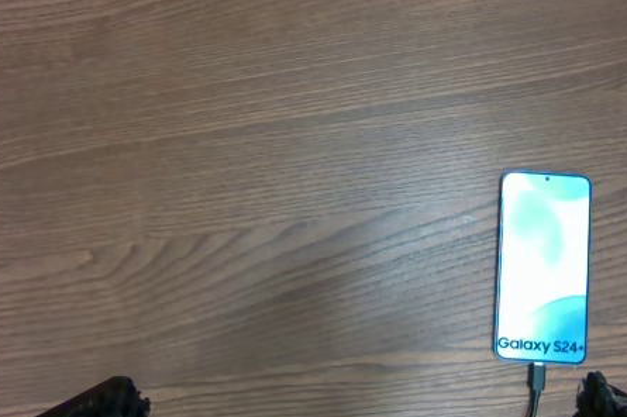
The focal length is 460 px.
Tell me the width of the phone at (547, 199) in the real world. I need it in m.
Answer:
0.074 m
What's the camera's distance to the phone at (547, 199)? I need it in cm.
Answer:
38.6 cm
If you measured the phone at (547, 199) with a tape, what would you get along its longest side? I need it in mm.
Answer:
158 mm
